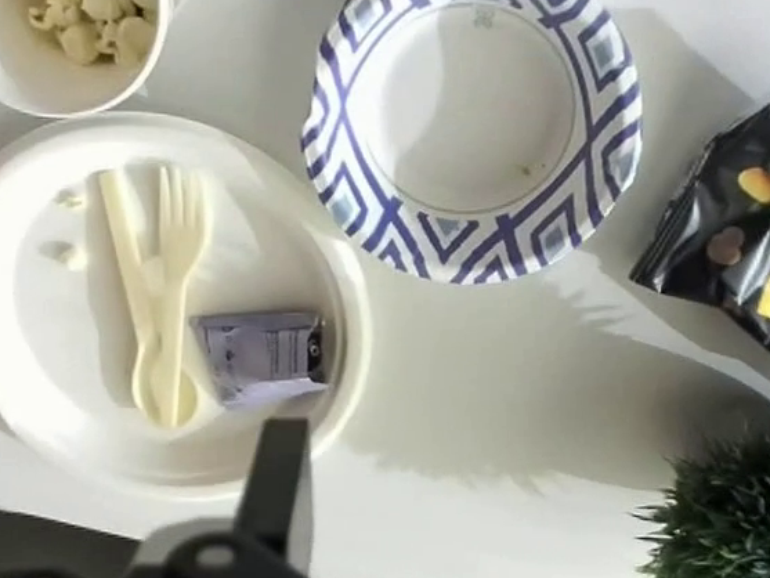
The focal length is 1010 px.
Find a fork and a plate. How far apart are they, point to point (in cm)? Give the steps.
Fork: at (183, 224), depth ≈ 50.6 cm
Plate: at (472, 132), depth ≈ 48.2 cm
Offset in the image plane ≈ 14.8 cm
Depth offset = 50.6 − 48.2 = 2.4 cm
Straight-line distance = √(offset in the image plane² + depth offset²) = √(14.8² + 2.4²) = 15.0 cm
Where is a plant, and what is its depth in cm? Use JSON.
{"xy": [766, 577], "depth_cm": 45.2}
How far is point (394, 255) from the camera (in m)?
0.478
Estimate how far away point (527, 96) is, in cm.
47.2
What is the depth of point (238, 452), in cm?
56.8
